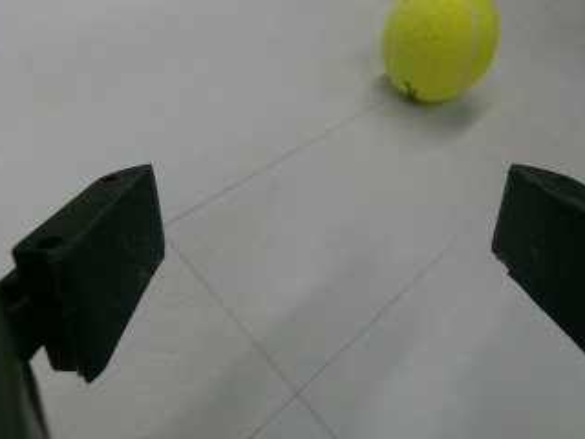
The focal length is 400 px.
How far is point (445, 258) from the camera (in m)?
0.18
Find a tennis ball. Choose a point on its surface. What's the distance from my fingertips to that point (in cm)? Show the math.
Where the fingertips would meet: pixel (320, 202), depth ≈ 10.8 cm
Tennis ball: pixel (441, 32), depth ≈ 20.6 cm
Ahead = object depth - fingertip depth = 20.6 - 10.8 = 9.8 cm
Right of the fingertips ≈ 6.7 cm
Down from the fingertips ≈ -9.3 cm
Distance = √(ahead² + right² + down²) = √(9.8² + 6.7² + (-9.3)²) = 15.1 cm
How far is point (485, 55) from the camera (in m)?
0.22
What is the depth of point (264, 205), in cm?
19.1
